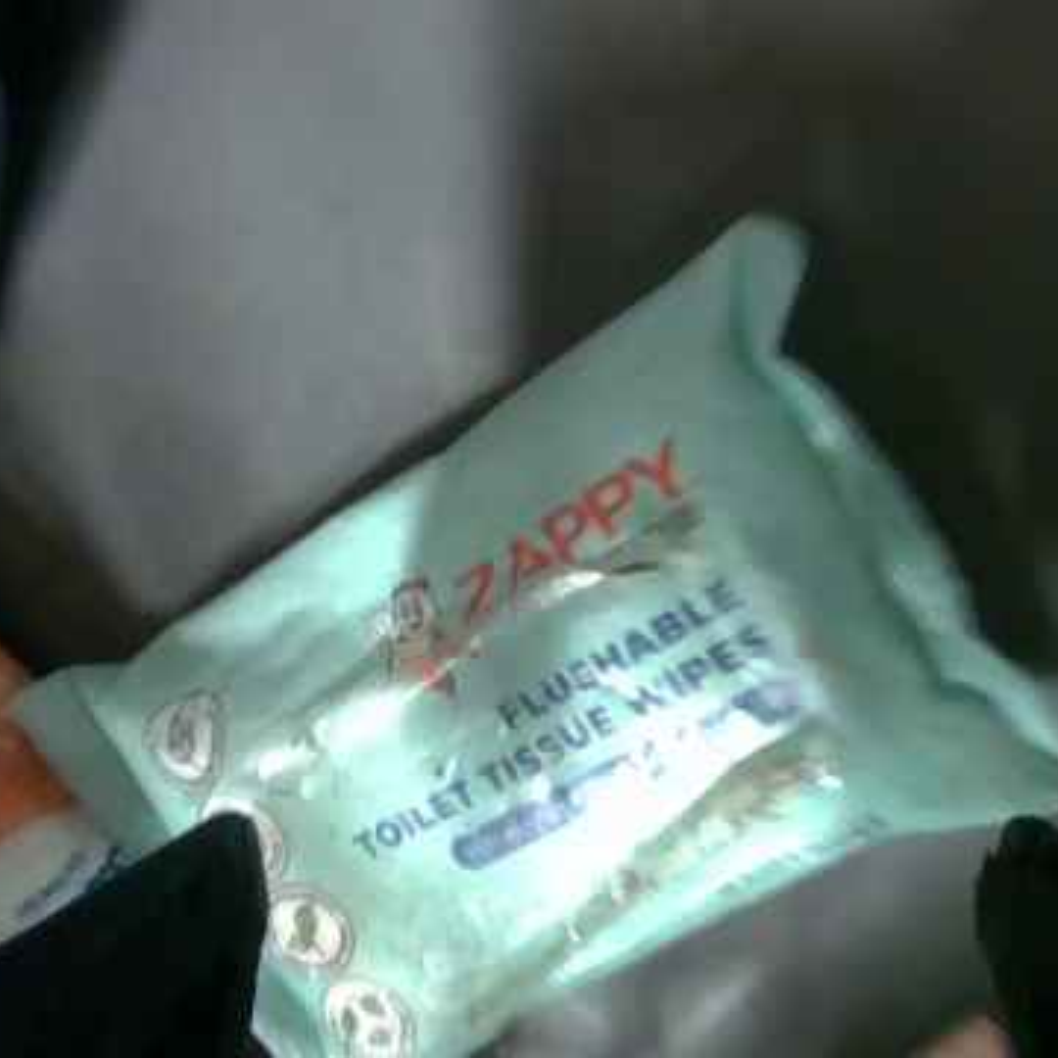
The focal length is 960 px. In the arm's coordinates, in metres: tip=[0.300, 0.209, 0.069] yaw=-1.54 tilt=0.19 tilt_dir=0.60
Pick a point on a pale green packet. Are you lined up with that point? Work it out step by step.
Pale green packet: at (606, 677)
Spot straight below the gripper: (627, 767)
Gap right in the picture: about -0.003 m
Gap up in the picture: about 0.012 m
Picture right, in the arm's axes = (cos(yaw), sin(yaw)) = (cos(-1.54), sin(-1.54)) = (0.031, -1.000)
Picture up, in the arm's axes = (-sin(yaw), cos(yaw)) = (1.000, 0.031)
Move = gap right * picture right + gap up * picture up = -0.003 * (0.031, -1.000) + 0.012 * (1.000, 0.031) = (0.012, 0.003) m
New position = tip + move = (0.300, 0.209) + (0.012, 0.003) = (0.312, 0.212) m
Distance to move = sqrt(0.012^2 + 0.003^2) = 0.012 m
Lined up (within 0.02 m)? 0.012 < 0.02, so yes
